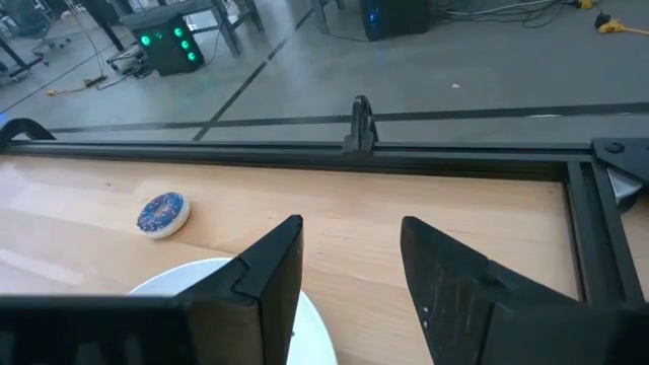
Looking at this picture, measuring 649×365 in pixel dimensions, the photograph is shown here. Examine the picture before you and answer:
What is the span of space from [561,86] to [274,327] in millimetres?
1992

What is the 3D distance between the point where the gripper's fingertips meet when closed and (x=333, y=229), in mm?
149

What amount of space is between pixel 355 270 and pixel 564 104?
172.4 centimetres

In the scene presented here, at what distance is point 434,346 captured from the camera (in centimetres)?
8.3

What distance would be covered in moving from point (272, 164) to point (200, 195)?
81 millimetres

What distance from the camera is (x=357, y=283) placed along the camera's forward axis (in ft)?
0.714

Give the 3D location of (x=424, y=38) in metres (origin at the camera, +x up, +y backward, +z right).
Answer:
(1.044, -2.383, 0.732)

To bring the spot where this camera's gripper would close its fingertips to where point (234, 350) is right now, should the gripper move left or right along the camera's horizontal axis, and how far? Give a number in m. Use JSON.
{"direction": "left", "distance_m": 0.023}

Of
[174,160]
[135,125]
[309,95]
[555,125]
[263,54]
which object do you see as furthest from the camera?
[263,54]

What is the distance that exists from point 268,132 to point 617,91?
1.762 m

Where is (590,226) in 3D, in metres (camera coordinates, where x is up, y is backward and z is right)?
(-0.026, -0.185, 0.152)

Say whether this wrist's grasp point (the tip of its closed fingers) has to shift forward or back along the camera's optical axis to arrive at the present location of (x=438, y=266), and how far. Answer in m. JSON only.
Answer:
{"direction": "back", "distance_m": 0.030}

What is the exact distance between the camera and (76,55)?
423.1 centimetres

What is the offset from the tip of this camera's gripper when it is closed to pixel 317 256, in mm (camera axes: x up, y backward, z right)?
(-37, -134, -15)

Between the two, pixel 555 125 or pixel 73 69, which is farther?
pixel 73 69

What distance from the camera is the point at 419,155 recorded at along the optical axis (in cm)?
27.0

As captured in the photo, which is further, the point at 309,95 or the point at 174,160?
the point at 309,95

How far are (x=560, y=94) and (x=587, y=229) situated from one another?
174.3 cm

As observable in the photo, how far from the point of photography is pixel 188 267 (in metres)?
0.238

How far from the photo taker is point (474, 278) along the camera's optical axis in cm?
6.6

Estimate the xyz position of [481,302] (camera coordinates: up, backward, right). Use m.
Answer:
(-0.023, -0.063, 0.030)

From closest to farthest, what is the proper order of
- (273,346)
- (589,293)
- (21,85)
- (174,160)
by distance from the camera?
(273,346) < (589,293) < (174,160) < (21,85)

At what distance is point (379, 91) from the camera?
79.52 inches

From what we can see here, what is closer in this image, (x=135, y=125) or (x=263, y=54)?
(x=135, y=125)

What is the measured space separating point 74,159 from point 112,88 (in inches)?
147.47

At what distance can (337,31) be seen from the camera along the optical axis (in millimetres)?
2935

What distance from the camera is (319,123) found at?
76.58 inches
